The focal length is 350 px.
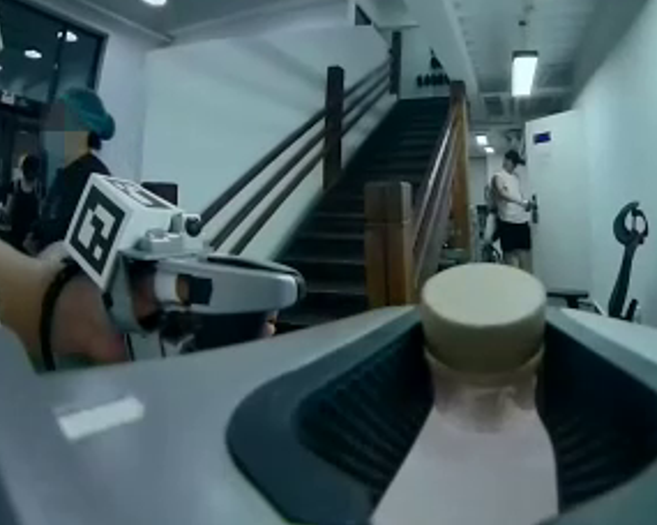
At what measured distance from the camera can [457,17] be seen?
2.074 metres

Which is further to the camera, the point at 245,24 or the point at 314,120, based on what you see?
the point at 245,24

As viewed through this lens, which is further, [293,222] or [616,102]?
[293,222]

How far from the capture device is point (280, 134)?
3.111m

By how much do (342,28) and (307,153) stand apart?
189.4 cm

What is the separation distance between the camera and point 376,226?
55.92 inches

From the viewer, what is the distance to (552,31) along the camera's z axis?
201.0cm

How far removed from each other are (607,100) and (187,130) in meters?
2.949

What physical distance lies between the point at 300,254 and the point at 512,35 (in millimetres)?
2641

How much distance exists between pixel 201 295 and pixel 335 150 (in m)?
3.670

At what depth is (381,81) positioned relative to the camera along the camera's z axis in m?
4.709

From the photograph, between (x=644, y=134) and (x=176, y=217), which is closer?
(x=176, y=217)

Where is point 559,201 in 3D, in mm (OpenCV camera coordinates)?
(2060, -462, 2701)

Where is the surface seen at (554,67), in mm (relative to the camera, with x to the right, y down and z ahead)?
(2290, -2016, 2744)

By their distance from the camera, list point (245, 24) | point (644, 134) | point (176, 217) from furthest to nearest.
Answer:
1. point (245, 24)
2. point (644, 134)
3. point (176, 217)

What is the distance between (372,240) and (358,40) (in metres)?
3.993

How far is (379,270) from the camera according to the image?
4.750ft

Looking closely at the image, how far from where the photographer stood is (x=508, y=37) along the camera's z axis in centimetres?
228.6

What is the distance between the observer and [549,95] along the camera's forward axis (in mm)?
3066

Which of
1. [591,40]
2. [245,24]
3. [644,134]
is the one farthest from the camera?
[245,24]

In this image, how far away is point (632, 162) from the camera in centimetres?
144.1

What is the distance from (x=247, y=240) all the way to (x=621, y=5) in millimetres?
3082

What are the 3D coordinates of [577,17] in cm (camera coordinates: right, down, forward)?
(176.4, -181.8, 170.1)
